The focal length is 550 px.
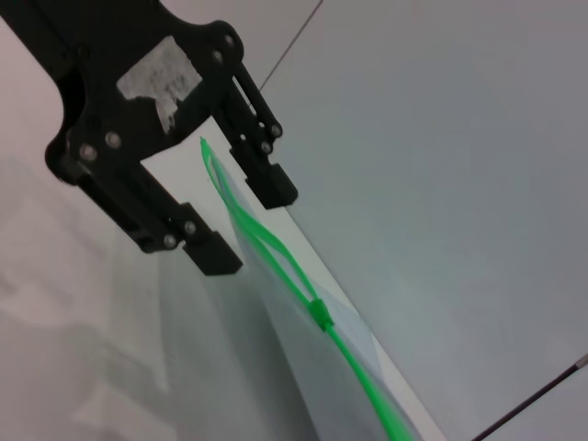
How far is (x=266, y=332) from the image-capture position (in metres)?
0.42

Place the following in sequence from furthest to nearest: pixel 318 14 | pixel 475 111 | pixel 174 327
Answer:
pixel 318 14, pixel 475 111, pixel 174 327

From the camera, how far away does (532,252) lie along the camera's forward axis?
423 millimetres

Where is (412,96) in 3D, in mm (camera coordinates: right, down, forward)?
(98, -111, 491)

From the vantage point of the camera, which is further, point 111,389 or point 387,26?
point 387,26

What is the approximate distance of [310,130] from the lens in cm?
57.0

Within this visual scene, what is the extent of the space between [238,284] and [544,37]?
0.30 m

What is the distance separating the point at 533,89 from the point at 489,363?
8.44 inches

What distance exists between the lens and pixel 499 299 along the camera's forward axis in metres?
0.44

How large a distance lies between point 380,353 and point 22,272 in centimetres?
30.5

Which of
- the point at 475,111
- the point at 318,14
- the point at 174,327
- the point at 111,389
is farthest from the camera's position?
the point at 318,14

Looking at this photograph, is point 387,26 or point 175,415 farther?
point 387,26

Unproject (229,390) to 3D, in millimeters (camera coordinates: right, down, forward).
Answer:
(-45, 108, 355)

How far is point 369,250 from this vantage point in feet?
1.70

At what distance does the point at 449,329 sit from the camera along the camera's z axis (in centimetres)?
46.3

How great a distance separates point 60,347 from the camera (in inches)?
12.00

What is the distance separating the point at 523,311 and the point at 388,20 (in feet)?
0.92

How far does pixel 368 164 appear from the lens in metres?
0.52

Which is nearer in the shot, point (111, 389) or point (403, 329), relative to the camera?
point (111, 389)

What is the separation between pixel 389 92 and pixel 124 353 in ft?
1.06

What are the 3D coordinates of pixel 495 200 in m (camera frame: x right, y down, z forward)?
(0.154, -0.017, 0.441)

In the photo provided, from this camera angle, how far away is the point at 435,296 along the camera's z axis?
0.47 m

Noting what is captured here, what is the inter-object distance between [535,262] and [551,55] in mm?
155
